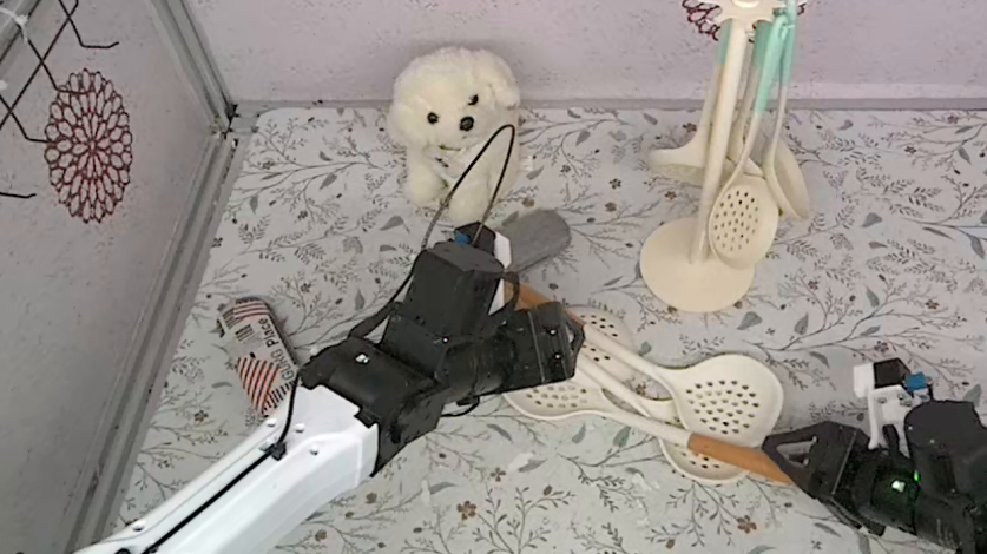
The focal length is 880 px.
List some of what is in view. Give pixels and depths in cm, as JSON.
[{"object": "cream skimmer mint handle", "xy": [790, 179], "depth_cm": 101.5}, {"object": "cream skimmer brown handle", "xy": [732, 397], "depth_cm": 92.9}]
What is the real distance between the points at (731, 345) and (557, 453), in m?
0.23
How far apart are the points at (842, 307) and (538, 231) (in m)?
0.37
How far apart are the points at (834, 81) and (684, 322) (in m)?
0.47
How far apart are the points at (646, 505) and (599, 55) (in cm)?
61.2
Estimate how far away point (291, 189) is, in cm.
115.1
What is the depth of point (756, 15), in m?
0.75
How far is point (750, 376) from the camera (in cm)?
92.4
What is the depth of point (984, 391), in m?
0.96
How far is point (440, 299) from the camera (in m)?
0.63
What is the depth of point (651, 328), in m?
1.02
